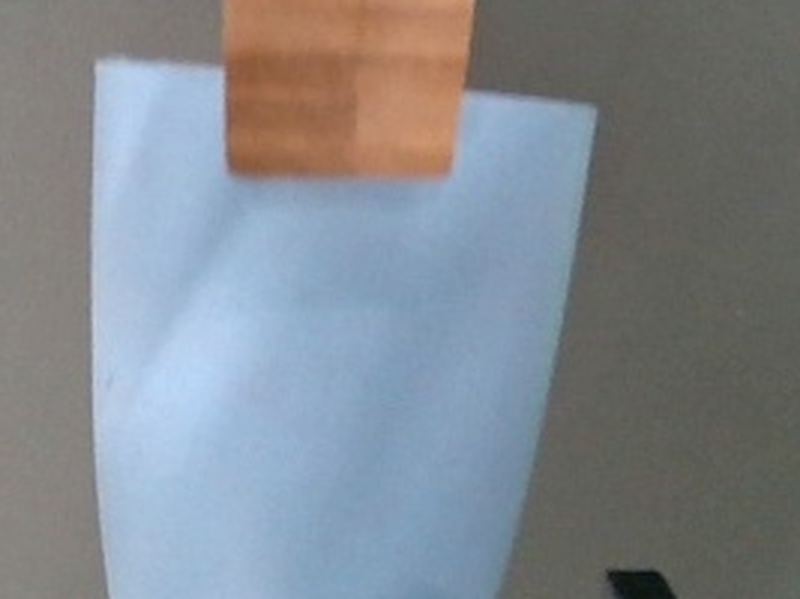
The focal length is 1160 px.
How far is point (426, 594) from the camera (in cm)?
17.4
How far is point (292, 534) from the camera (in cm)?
16.4
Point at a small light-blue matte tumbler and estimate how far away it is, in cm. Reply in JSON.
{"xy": [325, 351], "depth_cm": 15.4}
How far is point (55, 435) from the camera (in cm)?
58.1
